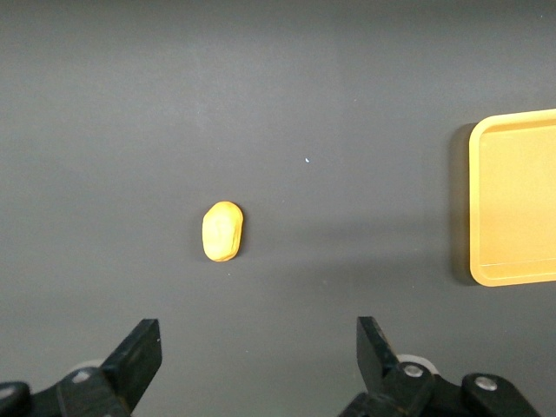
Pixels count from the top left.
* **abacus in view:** Nope.
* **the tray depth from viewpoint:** 52.9 cm.
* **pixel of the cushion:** Cushion not visible.
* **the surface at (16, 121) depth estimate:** 52.0 cm.
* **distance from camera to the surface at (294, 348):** 58.3 cm.
